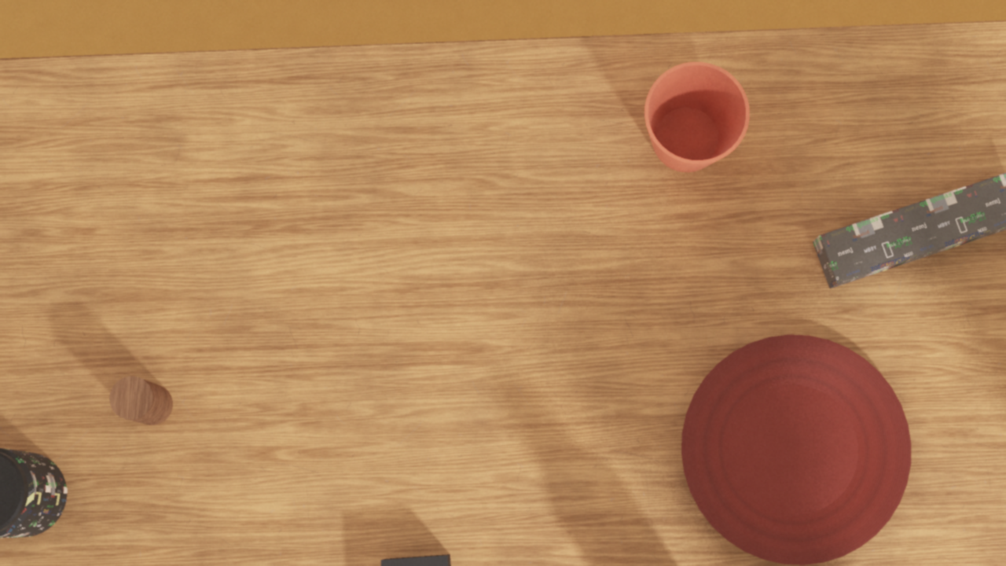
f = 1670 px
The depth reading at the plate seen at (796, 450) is 1.47m.
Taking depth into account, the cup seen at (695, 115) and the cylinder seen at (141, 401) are 0.55m apart.
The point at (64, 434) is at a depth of 1.49m.
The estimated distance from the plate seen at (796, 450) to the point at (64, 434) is 0.65m.
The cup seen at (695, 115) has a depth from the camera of 1.52m.
